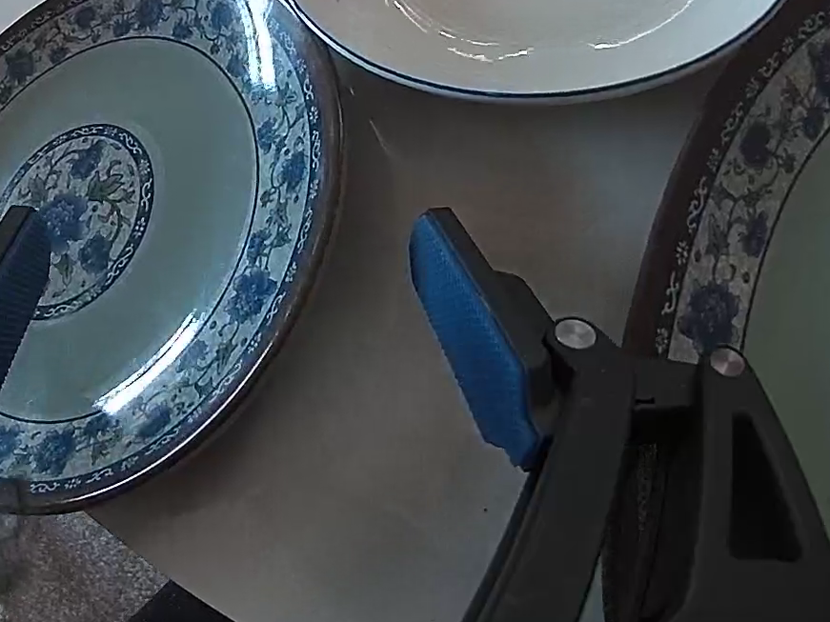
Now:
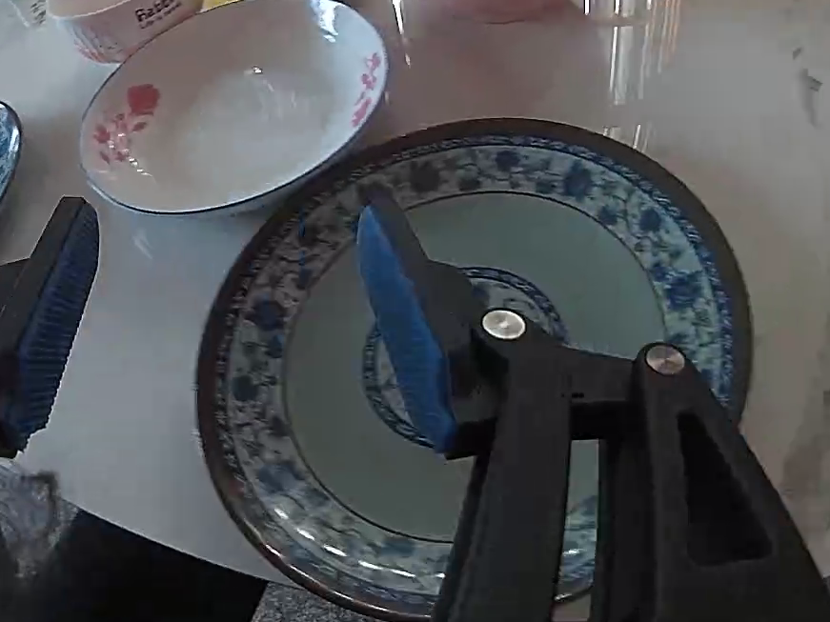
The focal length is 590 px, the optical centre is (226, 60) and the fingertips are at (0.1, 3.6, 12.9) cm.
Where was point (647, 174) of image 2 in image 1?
out of view
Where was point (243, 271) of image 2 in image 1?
[678, 230]
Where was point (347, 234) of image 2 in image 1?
[803, 142]
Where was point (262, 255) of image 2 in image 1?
[700, 191]
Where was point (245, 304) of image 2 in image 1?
[680, 299]
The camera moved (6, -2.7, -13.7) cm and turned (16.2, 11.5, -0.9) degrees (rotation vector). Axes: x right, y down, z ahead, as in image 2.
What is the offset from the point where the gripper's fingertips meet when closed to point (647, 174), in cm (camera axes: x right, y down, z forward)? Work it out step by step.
In image 1: out of view, so can't triangulate
Depth ≈ 18.1 cm
Right of the camera ≈ 16.2 cm
Down from the camera ≈ 4.4 cm
Offset = (right, down, depth) - fingertips = (16.2, 4.4, 18.1) - (0.1, 3.6, 12.9) = (16.1, 0.8, 5.2) cm
Is that point where the fingertips would close? no
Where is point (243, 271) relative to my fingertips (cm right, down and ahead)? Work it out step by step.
In image 1: (678, 230)
Lens distortion: too large to triangulate
Depth ≈ 21.9 cm
Right of the camera ≈ 0.7 cm
Down from the camera ≈ 8.2 cm
Offset = (right, down, depth) - fingertips = (0.7, 8.2, 21.9) - (0.1, 3.6, 12.9) = (0.6, 4.6, 9.0) cm
Is that point where the fingertips would close? no
